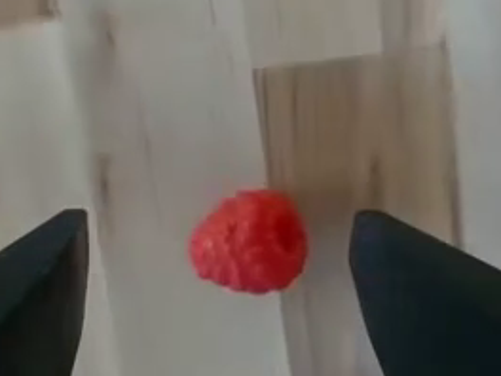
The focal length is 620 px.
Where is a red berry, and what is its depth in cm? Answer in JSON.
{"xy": [251, 240], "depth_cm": 13.1}
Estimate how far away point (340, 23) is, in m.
0.139
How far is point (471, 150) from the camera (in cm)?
13.9
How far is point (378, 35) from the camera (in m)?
0.138
